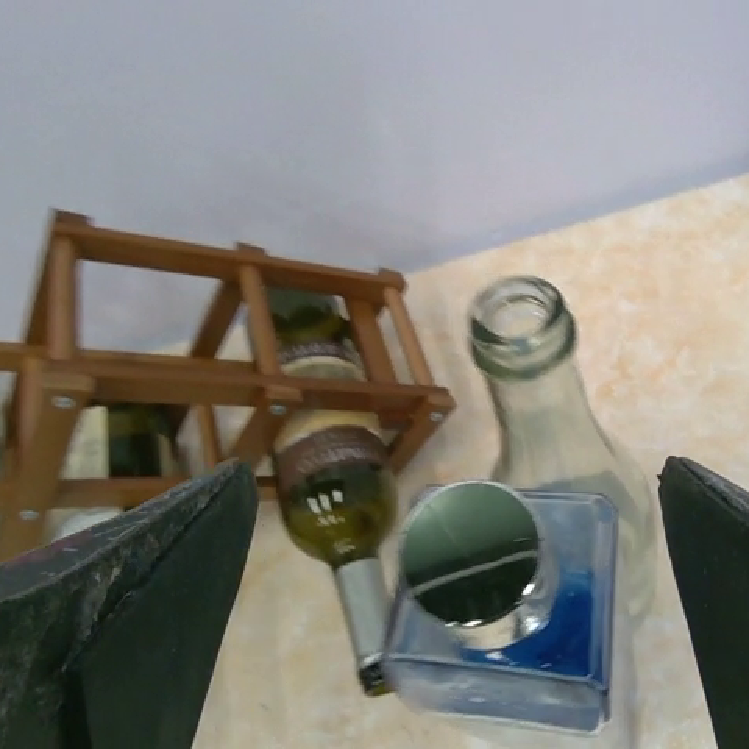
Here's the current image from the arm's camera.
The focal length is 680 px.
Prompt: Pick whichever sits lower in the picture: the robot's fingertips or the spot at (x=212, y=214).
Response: the robot's fingertips

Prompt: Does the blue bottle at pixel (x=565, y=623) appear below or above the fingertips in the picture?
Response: below

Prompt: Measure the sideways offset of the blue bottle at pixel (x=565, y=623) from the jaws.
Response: right: 0.026 meters

